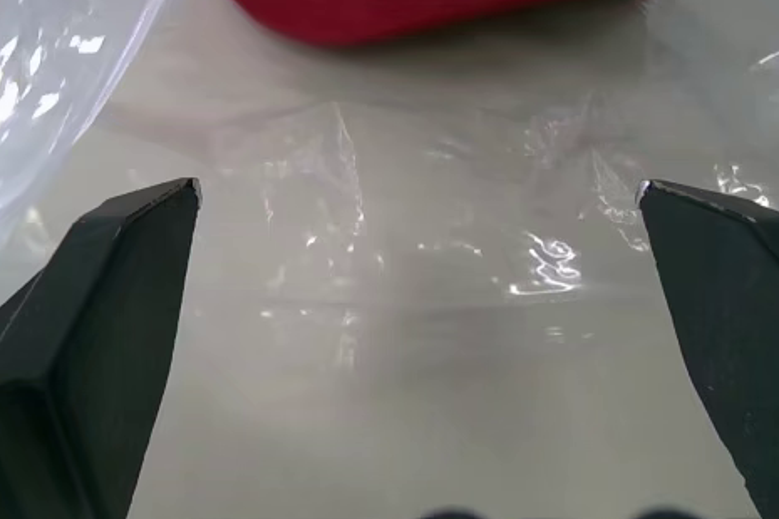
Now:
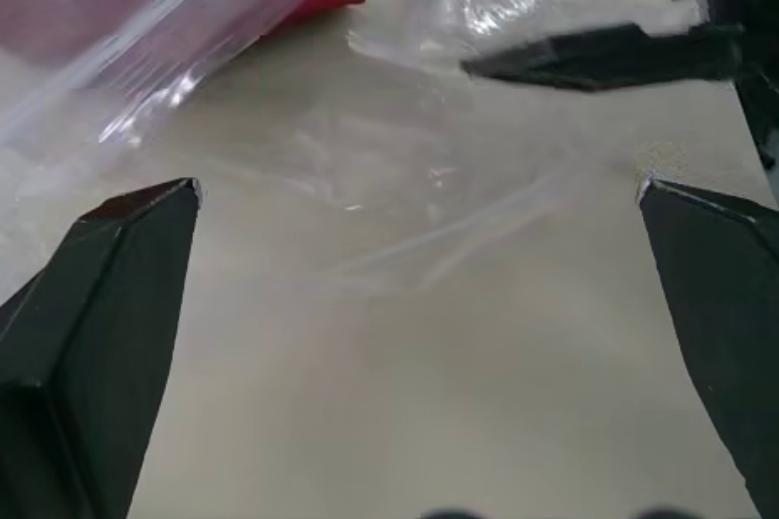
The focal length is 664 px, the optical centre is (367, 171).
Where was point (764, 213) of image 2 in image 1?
on the gripper
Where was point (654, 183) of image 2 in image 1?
on the gripper
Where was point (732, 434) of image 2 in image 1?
on the gripper
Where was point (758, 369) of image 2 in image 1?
on the gripper
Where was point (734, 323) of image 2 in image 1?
on the gripper
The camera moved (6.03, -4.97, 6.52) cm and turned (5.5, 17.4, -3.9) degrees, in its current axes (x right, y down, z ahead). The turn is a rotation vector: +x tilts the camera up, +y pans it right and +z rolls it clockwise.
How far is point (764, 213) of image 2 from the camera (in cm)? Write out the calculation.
Match in image 1: it moves with the camera, so can't triangulate
Depth by eye ~ 8.2 cm
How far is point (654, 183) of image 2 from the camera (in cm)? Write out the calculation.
Match in image 1: it moves with the camera, so can't triangulate
Depth by eye ~ 10.2 cm
